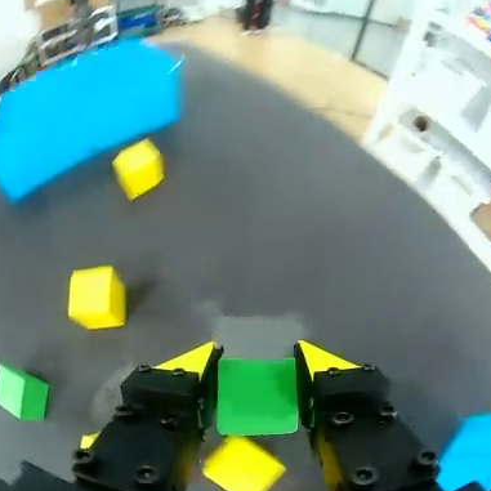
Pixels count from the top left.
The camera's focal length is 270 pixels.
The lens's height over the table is 0.18 meters.
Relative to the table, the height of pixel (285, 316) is 0.00 meters.
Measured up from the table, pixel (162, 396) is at 0.10 meters.
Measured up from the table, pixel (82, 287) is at 0.03 meters.
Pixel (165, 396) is 0.10 meters above the table.
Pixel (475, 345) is 0.00 meters above the table.
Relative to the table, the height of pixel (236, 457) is 0.03 meters.
